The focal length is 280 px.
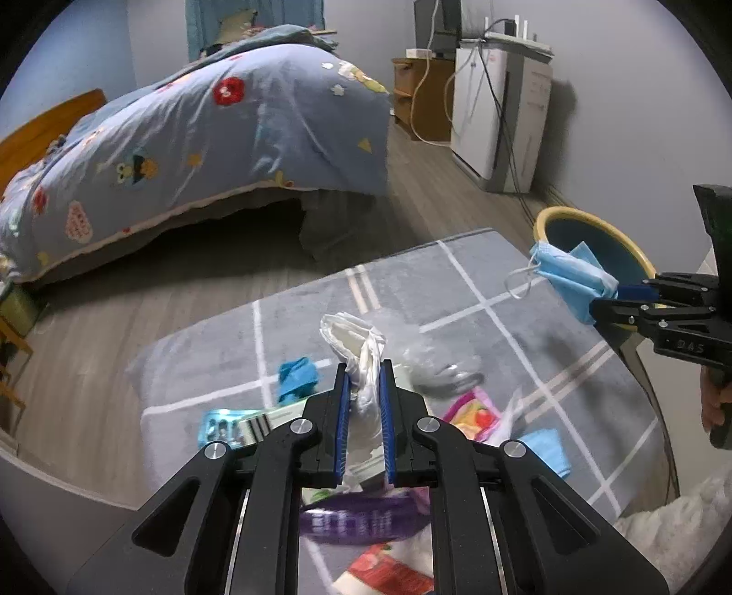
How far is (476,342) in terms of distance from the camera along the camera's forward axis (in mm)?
269

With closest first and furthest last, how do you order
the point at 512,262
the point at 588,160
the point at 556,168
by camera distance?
1. the point at 512,262
2. the point at 588,160
3. the point at 556,168

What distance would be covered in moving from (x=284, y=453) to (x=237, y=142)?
2.101 feet

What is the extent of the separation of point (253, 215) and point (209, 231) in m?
0.165

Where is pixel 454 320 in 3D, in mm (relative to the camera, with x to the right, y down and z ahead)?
(94, 19, 288)

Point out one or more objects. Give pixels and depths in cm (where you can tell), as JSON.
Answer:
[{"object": "red-and-white packet", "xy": [389, 572]}, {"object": "purple packet", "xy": [362, 517], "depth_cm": 14.8}, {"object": "yellow-rimmed trash bin", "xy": [590, 229], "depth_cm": 38.3}, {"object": "blue face mask", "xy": [567, 275], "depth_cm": 18.5}, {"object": "clear plastic wrap", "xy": [435, 361]}, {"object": "crumpled white tissue", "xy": [362, 348]}]

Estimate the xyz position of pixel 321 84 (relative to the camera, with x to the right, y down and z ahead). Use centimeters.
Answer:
(-9.2, -45.0, 44.9)

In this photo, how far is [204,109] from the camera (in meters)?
0.439

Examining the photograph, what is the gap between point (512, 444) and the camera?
6.3 cm

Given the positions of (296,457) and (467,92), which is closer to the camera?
(296,457)

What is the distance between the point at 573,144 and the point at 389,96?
28.48 inches

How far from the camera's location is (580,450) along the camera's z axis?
0.584ft

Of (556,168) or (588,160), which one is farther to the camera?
(556,168)

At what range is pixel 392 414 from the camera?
0.081 metres

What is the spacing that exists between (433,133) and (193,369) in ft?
5.205

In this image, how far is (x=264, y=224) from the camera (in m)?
0.841

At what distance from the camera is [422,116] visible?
4.144ft

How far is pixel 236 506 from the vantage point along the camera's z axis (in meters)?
0.054
